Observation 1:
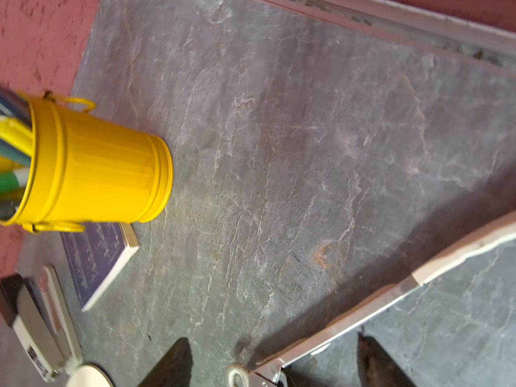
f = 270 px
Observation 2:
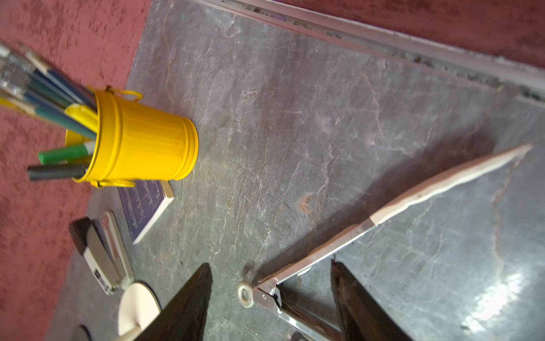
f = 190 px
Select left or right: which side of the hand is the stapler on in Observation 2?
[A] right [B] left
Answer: B
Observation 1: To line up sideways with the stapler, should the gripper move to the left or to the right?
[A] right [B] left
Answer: B
